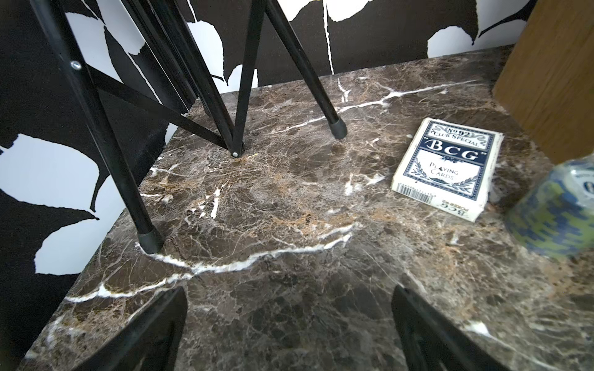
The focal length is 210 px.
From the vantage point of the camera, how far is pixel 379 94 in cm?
30.2

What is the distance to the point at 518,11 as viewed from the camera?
307 mm

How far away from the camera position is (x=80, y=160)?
0.26 metres

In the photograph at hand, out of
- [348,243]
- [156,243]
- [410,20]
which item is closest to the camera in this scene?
[348,243]

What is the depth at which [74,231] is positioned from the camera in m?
0.25

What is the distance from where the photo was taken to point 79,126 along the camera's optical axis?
10.33 inches

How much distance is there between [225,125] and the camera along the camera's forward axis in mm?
241

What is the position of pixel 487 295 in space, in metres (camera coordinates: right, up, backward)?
(0.130, -0.072, -0.138)

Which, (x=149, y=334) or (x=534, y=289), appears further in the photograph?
(x=534, y=289)

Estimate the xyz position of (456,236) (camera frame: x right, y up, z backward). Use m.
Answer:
(0.130, -0.042, -0.164)

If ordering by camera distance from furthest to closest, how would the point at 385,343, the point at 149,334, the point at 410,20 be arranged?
the point at 410,20 > the point at 385,343 > the point at 149,334

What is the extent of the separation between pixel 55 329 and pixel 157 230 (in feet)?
0.36

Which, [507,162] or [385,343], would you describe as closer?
[385,343]

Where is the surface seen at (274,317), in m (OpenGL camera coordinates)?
(-0.013, -0.096, -0.156)

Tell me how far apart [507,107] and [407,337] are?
275 millimetres

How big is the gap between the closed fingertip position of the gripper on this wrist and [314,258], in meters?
0.09

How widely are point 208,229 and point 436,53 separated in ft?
1.44

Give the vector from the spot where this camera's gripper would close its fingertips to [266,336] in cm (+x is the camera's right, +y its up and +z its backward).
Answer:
(-1.9, -5.5, -5.4)

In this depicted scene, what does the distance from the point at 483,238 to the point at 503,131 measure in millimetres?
129

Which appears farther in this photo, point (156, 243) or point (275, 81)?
point (275, 81)

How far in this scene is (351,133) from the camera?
26.5 cm

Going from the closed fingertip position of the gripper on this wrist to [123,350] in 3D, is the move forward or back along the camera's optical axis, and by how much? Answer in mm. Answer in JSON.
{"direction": "back", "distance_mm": 35}

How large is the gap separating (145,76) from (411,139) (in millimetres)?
424

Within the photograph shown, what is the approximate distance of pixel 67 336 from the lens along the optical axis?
180 mm

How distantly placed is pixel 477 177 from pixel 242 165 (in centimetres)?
23.9

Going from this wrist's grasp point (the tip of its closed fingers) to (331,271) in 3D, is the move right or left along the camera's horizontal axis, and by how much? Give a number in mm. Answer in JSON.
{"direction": "right", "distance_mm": 32}

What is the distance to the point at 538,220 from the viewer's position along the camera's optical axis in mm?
136
